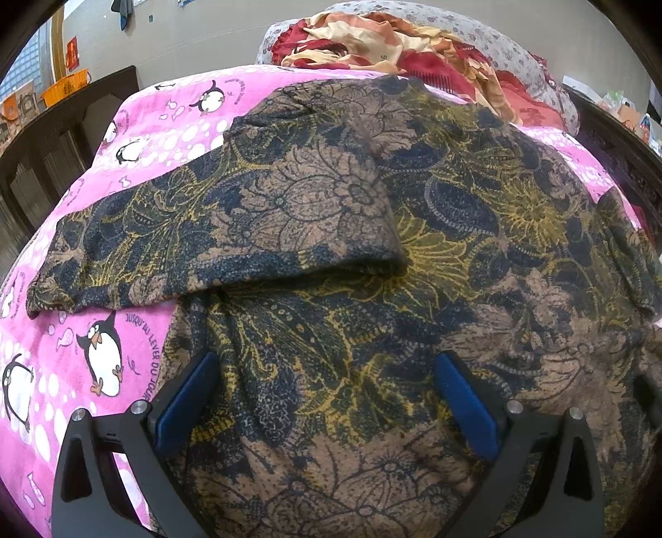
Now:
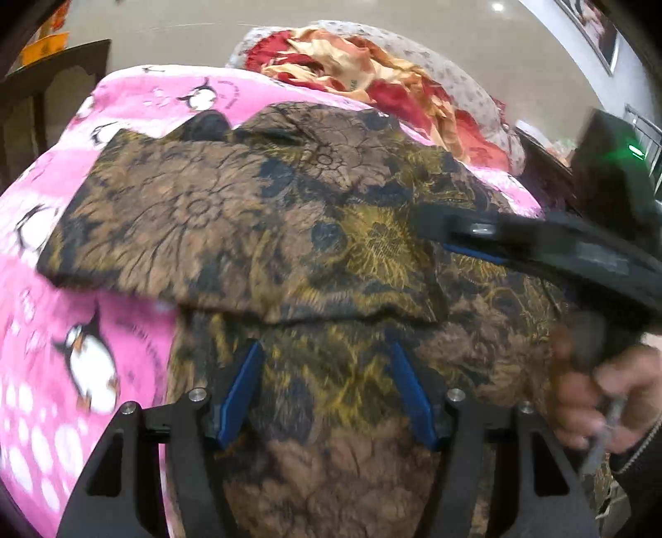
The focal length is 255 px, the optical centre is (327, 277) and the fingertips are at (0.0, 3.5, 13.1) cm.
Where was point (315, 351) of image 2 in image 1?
[311, 341]
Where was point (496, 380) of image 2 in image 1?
[544, 383]
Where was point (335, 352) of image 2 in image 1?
[330, 344]
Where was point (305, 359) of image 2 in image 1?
[299, 349]
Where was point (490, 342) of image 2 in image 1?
[546, 329]
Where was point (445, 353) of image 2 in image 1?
[475, 352]
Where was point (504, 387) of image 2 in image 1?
[555, 392]
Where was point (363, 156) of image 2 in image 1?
[385, 122]
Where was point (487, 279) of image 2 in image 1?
[544, 249]
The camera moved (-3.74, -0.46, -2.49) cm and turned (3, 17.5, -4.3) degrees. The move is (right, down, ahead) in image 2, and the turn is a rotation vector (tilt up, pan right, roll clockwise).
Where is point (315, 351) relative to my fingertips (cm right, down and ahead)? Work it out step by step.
In image 1: (311, 341)
Lens distortion: small
Without the rotation = (311, 341) rotated by (-3, -17.5, 4.3) degrees = (222, 356)
Shift in x = 222 - 315 = -93 px
Pixels from centre = 222 - 327 = -105 px
Depth = (focal length * move right - pixels from centre * move ahead) / shift = (255 * (-3.74) - (-105) * (-2.49)) / (-93) = (-953.7 - 261.45) / (-93) = -1215.15 / (-93) = 13.1 cm
Right of the camera ~ -0.6 cm
Down from the camera ~ 4.0 cm
Offset = (right, down, depth) - fingertips = (-0.6, 4.0, 13.1) - (0.0, 3.5, 13.1) = (-0.6, 0.5, 0.0) cm
Between the fingers? yes
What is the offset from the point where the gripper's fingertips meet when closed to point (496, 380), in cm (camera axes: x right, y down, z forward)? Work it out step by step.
In image 1: (544, 383)
Lens distortion: too large to triangulate
Estimated depth ~ 13.1 cm
Right of the camera ~ 11.2 cm
Down from the camera ~ 6.8 cm
Offset = (right, down, depth) - fingertips = (11.2, 6.8, 13.1) - (0.0, 3.5, 13.1) = (11.2, 3.3, 0.0) cm
Between the fingers? no
